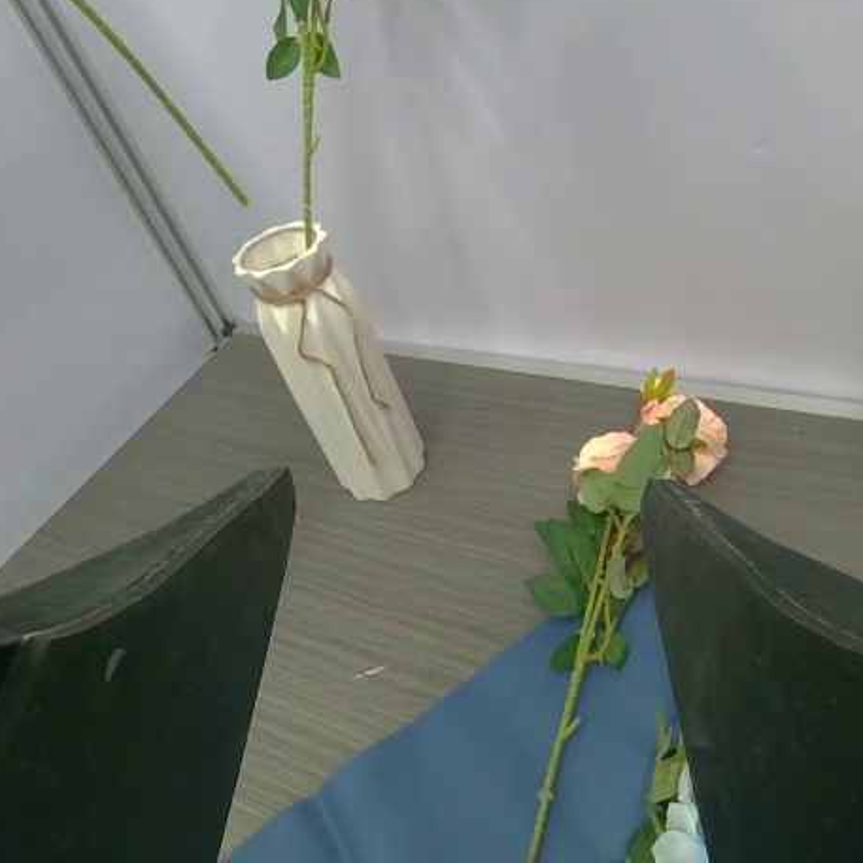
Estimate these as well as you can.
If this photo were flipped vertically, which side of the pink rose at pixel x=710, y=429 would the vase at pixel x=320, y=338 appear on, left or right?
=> Left.
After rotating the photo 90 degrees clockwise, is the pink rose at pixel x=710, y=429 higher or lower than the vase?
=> Lower.
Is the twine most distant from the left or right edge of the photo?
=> Right.
